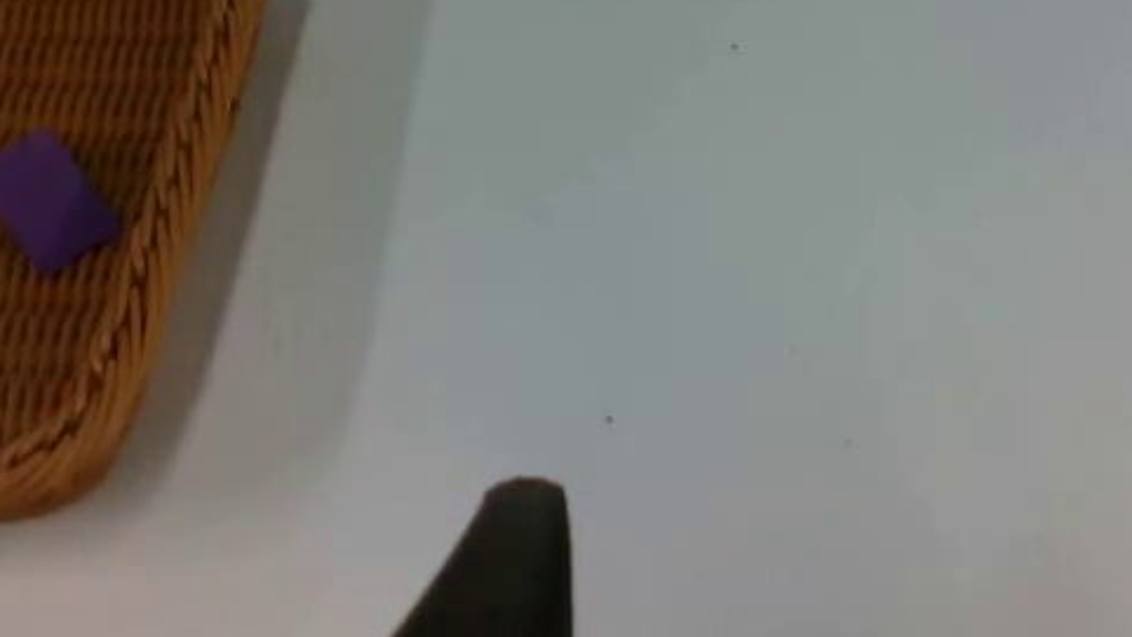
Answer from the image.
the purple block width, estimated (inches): 1
